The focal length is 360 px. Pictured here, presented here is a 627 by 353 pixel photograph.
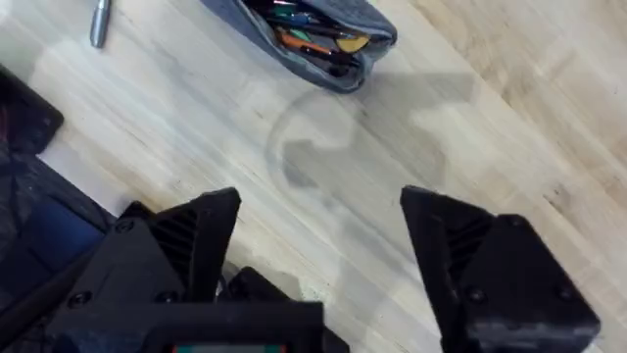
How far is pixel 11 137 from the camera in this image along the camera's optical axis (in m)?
0.447

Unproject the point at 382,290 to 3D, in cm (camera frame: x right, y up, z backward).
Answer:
(9.0, -16.7, -49.9)

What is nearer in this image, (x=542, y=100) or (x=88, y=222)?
(x=542, y=100)

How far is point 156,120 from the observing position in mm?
448

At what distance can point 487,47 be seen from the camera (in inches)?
16.16

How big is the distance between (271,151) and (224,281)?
199mm

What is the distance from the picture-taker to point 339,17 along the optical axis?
1.169 ft

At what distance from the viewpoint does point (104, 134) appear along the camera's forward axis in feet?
1.495

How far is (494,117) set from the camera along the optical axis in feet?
1.412

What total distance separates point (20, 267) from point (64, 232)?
0.291ft

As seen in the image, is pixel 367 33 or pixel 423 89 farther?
pixel 423 89

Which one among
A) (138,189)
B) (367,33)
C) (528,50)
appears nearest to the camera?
(367,33)

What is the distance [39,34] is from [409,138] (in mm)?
461

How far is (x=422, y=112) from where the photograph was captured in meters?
0.432

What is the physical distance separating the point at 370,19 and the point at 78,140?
390 millimetres

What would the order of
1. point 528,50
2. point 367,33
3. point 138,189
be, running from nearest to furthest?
point 367,33 → point 528,50 → point 138,189

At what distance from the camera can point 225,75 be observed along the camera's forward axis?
43.1 cm

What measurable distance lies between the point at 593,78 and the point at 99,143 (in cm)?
60.5

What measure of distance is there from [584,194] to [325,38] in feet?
1.233

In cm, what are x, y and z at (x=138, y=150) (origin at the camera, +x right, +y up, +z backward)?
(-23.0, 2.6, -45.9)

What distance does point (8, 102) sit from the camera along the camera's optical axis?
0.437 m

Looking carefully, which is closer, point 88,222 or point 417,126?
point 417,126

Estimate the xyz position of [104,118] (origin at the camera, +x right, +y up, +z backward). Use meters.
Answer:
(-0.269, 0.066, -0.450)
